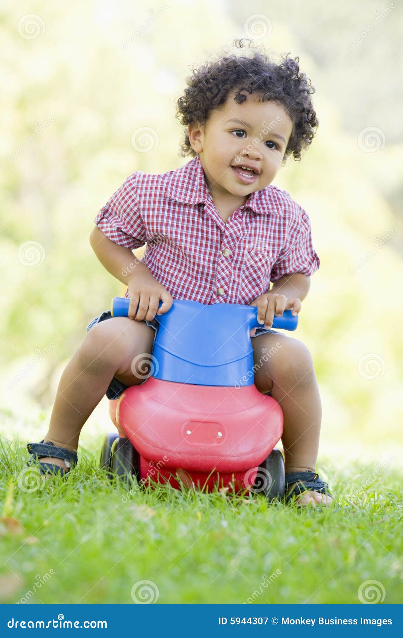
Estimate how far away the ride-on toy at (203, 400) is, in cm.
217.5
